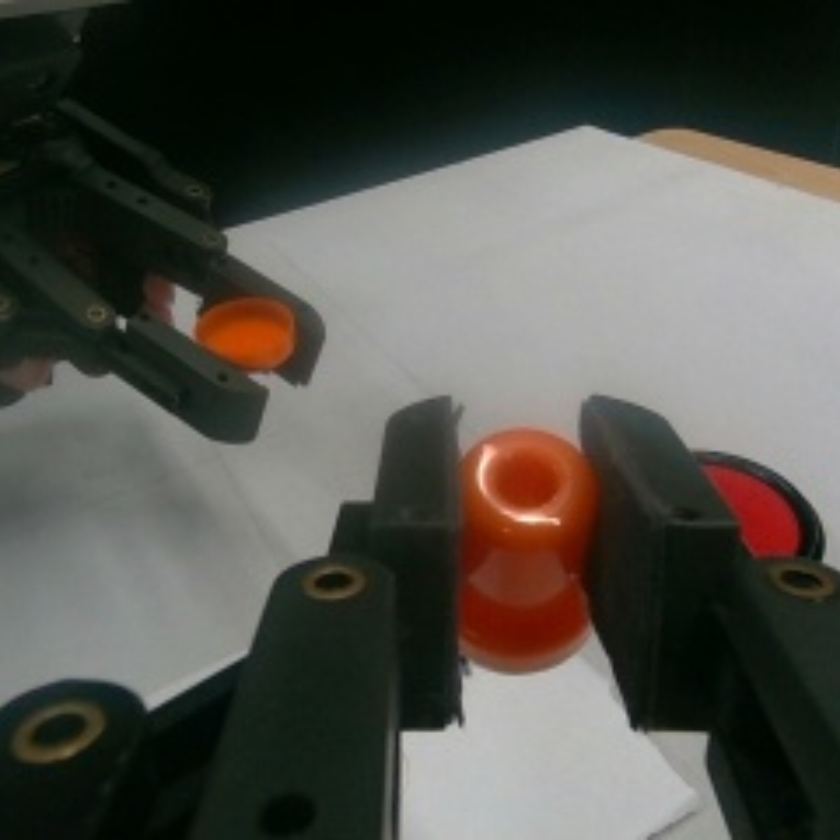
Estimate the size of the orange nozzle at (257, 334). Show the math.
Physical size ~ 2.5 cm
Edge pixels: (197, 334), (292, 334)
Apparent size = 292 - 197 = 95 px
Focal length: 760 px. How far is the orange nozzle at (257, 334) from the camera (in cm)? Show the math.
Depth = focal length * physical size / apparent size = 760 * 2.5 / 95 = 20.0 cm
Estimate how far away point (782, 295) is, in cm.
37.4
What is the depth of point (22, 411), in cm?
35.5
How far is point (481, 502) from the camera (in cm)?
9.1
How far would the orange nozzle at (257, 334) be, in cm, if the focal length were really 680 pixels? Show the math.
Depth = focal length * physical size / apparent size = 680 * 2.5 / 95 = 17.9 cm
